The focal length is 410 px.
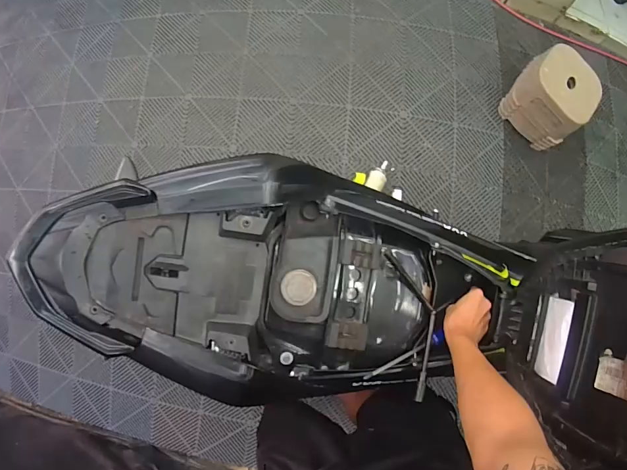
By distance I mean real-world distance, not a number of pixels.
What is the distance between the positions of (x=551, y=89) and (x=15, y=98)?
2.10m

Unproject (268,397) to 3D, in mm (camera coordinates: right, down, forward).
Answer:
(-73, 290, 682)

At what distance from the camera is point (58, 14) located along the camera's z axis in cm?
143.1

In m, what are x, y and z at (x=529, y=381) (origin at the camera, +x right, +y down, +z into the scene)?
(0.337, 0.203, 0.519)

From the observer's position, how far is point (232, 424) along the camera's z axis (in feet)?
4.55

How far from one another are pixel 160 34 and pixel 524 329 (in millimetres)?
1586

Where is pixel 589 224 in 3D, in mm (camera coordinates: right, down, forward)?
(1076, -76, 1288)

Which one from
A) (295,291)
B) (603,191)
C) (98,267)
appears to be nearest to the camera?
(98,267)

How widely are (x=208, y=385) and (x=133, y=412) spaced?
41.61 inches

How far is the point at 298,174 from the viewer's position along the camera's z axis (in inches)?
23.93

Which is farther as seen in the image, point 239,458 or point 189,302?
point 239,458

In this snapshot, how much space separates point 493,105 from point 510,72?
17.9 centimetres

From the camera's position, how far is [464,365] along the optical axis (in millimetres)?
507

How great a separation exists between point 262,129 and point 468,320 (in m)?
1.01

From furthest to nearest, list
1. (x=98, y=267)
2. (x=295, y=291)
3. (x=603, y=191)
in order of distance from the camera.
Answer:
(x=603, y=191)
(x=295, y=291)
(x=98, y=267)

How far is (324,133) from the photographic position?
1.39 m

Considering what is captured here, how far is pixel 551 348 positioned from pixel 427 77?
3.789 ft

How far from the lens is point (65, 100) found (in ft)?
4.69

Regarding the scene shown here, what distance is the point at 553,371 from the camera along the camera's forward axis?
17.94 inches

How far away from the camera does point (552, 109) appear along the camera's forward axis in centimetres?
104.3

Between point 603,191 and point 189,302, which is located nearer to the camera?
point 189,302

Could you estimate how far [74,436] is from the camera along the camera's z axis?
1237 millimetres
